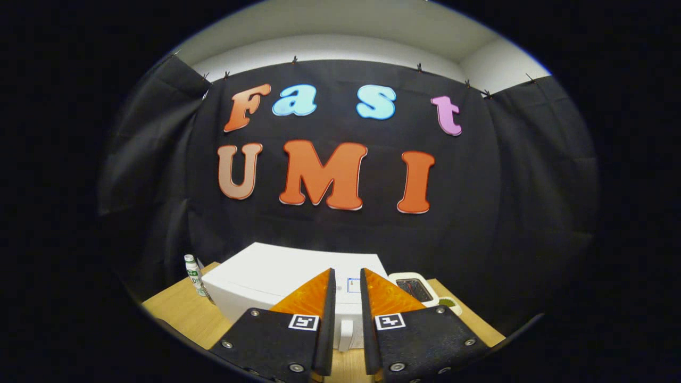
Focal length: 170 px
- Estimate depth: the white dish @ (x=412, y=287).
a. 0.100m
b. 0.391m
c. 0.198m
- b.
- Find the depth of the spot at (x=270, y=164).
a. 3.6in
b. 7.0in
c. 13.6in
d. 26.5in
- d.
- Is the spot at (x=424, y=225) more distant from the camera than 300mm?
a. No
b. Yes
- b.
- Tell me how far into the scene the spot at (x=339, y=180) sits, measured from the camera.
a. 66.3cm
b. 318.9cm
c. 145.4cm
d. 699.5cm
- a.
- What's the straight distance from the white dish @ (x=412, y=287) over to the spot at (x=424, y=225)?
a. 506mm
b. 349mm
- b.
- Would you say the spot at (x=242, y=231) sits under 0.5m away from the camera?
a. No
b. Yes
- a.
